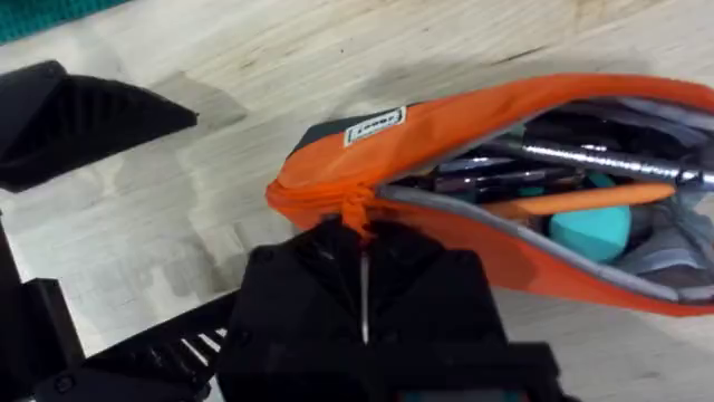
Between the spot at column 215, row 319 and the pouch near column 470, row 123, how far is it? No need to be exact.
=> 149mm
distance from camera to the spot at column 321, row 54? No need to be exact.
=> 267mm
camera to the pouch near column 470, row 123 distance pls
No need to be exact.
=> 194mm
